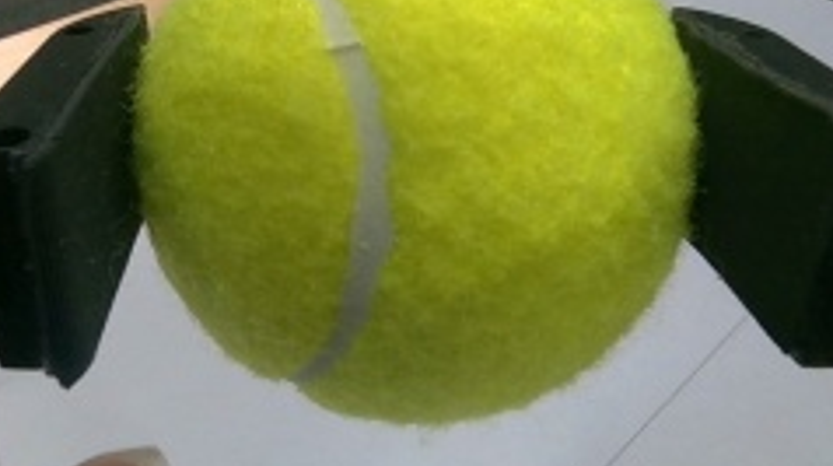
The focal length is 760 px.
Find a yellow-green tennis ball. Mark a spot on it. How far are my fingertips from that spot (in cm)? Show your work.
Where the fingertips would meet: at (390, 93), depth ~ 10.8 cm
Yellow-green tennis ball: at (414, 103), depth ~ 8.1 cm
Ahead = object depth - fingertip depth = 8.1 - 10.8 = -2.7 cm
Right of the fingertips ~ 0.1 cm
Down from the fingertips ~ 0.2 cm
Distance = sqrt(ahead**2 + right**2 + down**2) = sqrt((-2.7)**2 + 0.1**2 + 0.2**2) = 2.7 cm
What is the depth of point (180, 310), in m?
0.306
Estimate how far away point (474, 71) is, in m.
0.082
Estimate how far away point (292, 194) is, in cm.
8.4
